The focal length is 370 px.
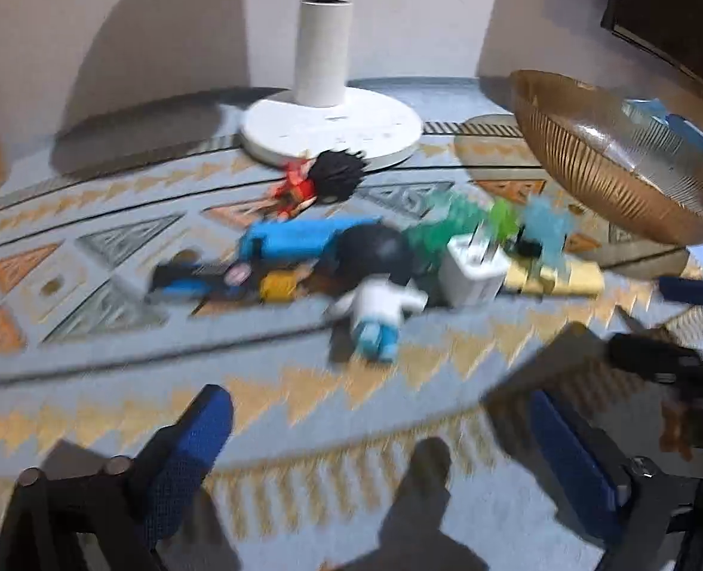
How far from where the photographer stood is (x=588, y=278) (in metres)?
0.19

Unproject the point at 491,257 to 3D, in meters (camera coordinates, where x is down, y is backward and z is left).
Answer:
(-0.014, -0.173, -0.069)

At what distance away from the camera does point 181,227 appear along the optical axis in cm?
21.7

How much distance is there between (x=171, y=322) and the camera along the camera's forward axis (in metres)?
0.17

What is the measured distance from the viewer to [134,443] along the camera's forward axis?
129 millimetres

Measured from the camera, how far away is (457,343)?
17.5 centimetres

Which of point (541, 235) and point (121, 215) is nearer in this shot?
point (541, 235)

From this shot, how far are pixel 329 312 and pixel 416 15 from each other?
347mm

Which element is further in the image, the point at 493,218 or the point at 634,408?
the point at 493,218

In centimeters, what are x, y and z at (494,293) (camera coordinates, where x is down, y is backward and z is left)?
(0.4, -18.3, -7.5)

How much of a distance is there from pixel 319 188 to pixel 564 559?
0.798 feet

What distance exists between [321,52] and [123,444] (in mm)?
310

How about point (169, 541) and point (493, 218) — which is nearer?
point (169, 541)

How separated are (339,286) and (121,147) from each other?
269 mm

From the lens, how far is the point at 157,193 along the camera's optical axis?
24.0cm

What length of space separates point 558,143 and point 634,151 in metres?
0.25

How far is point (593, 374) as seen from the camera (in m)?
0.16

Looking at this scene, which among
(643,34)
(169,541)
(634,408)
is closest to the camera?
(169,541)

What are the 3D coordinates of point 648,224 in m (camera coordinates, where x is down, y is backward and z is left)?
(-0.044, -0.196, -0.211)

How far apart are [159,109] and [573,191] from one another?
1.328ft

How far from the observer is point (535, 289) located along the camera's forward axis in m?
0.19

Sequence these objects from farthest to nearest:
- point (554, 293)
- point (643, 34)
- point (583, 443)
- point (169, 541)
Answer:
point (643, 34) > point (554, 293) > point (169, 541) > point (583, 443)

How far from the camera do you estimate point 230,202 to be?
23.6 centimetres
